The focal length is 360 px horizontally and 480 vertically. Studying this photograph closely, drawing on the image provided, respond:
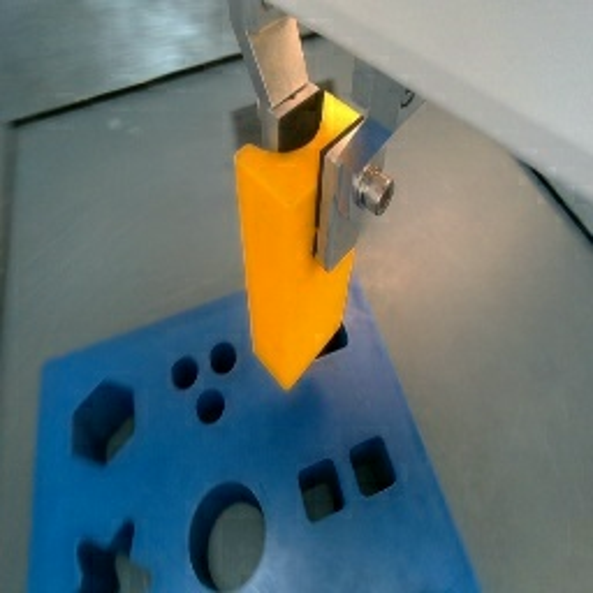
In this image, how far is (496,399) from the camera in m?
0.28

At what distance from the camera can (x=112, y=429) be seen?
274 mm

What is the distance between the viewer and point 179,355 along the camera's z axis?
0.25m

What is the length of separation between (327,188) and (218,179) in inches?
11.61

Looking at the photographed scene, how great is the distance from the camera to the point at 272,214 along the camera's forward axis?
0.421 ft

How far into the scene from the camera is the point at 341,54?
0.49 meters

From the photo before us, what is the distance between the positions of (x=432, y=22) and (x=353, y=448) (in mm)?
191

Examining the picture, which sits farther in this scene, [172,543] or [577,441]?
[577,441]

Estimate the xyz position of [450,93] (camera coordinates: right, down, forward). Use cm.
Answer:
(3.0, -2.9, 6.7)

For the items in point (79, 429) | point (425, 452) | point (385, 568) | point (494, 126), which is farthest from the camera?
point (79, 429)

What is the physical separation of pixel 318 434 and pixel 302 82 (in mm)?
155

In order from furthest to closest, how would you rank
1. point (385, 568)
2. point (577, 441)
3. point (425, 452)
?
point (577, 441), point (425, 452), point (385, 568)

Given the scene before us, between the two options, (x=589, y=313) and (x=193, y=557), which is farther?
(x=589, y=313)

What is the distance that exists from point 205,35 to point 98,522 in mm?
440

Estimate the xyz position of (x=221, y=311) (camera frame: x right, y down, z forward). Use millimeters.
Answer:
(-50, 7, 265)

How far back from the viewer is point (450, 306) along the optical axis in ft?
1.05

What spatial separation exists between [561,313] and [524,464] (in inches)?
4.62

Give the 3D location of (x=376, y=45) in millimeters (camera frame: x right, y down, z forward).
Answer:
(18, -39, 73)

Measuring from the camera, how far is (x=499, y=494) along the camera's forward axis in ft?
0.84

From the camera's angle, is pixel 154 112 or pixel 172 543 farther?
pixel 154 112

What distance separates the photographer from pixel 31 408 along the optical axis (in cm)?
28.8

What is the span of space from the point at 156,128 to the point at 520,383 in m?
0.43

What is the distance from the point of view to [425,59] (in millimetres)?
67
